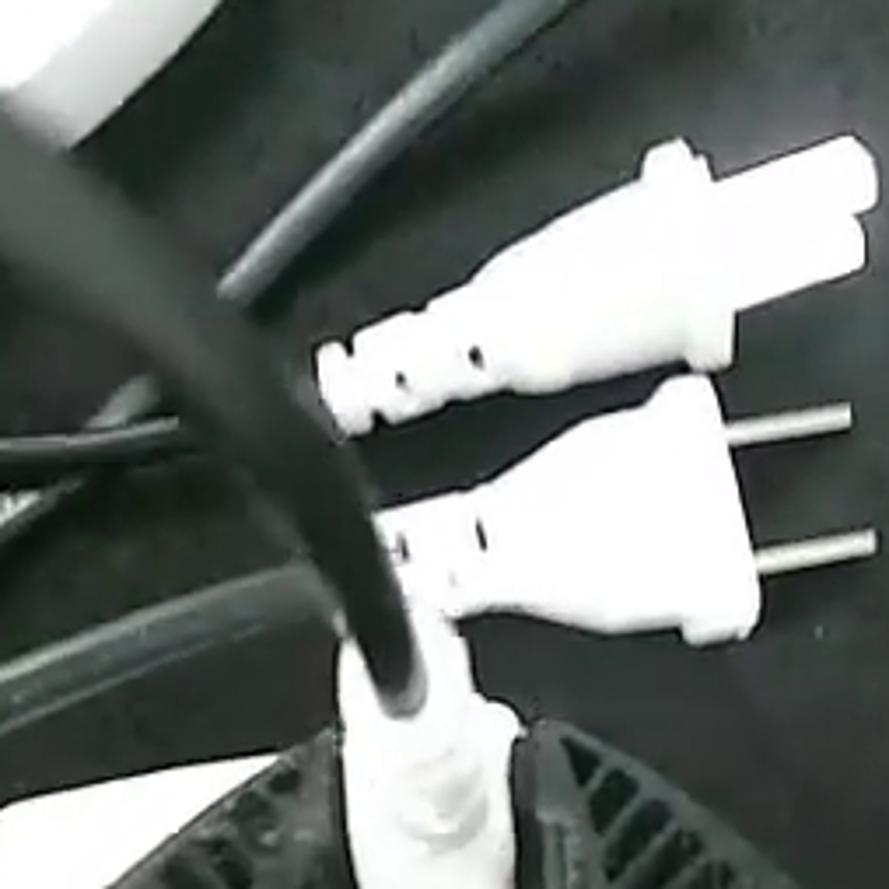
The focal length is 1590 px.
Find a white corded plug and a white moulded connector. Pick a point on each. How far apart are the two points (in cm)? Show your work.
White corded plug: at (432, 838), depth ≈ 12.1 cm
White moulded connector: at (624, 281), depth ≈ 13.6 cm
Offset across the image ≈ 4.8 cm
Depth offset = 13.6 − 12.1 = 1.5 cm
Straight-line distance = √(offset across the image² + depth offset²) = √(4.8² + 1.5²) = 5.0 cm
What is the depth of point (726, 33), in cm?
15.2
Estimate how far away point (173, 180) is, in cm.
14.9
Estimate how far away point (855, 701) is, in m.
0.151
